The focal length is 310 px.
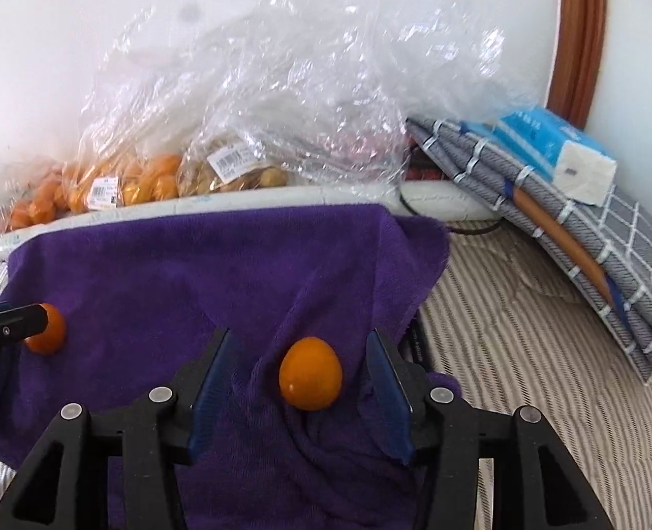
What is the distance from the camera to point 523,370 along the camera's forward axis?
0.168 m

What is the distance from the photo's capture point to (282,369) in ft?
0.494

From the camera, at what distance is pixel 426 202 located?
247mm

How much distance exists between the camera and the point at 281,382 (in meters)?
0.147

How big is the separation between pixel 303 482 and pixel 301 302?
0.355ft

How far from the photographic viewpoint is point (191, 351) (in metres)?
0.176

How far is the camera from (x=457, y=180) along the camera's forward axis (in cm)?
24.7

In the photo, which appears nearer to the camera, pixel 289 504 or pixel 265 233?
pixel 289 504

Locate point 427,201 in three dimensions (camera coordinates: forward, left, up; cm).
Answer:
(24.7, -8.5, 5.2)

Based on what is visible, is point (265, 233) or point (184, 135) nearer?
point (265, 233)

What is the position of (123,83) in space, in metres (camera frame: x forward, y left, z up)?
(0.256, 0.226, 0.207)

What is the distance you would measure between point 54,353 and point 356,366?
0.728 feet

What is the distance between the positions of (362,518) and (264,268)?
0.170 meters

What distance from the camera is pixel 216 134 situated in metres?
0.265

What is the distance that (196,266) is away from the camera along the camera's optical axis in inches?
8.65

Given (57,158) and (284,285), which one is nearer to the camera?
(284,285)

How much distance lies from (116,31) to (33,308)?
0.321 meters

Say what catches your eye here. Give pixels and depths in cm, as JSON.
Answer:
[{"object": "smaller orange fruit", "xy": [310, 372], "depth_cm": 14.3}, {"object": "tissue pack", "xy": [554, 152], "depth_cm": 22.0}]
